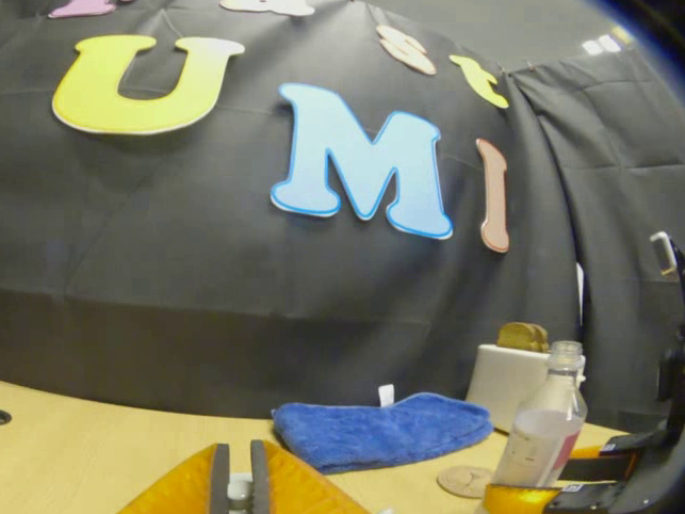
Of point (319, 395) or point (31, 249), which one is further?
point (319, 395)

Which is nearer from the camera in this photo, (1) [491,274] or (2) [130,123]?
(2) [130,123]

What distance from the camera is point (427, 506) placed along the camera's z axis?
262mm

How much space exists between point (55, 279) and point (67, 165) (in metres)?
0.22

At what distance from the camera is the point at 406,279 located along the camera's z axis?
62.5 cm

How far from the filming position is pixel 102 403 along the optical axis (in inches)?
14.81

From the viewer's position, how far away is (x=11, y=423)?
0.21 metres

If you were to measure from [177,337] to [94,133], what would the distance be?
0.42m

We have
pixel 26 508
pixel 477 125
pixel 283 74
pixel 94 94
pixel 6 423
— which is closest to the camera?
pixel 26 508

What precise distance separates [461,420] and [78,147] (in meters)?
0.84

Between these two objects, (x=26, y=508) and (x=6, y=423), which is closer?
(x=26, y=508)

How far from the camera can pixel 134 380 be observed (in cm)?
40.5

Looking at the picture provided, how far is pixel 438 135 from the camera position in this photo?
741 mm

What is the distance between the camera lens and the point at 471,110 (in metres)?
0.84

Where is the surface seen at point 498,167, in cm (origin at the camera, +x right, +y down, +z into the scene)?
(43.6, -27.4, 82.7)

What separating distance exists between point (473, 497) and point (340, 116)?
2.387 ft

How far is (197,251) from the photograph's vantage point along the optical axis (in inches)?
18.80

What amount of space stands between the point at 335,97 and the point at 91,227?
552mm

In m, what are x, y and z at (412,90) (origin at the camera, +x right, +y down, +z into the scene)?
(0.211, -0.473, 0.761)

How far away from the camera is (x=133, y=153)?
46.1 centimetres

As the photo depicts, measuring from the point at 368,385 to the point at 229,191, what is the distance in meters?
0.44

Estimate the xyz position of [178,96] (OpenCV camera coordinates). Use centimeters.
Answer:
(-26.4, -34.4, 50.4)

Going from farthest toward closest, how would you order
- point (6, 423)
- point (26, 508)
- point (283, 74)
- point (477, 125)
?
point (477, 125) > point (283, 74) > point (6, 423) > point (26, 508)
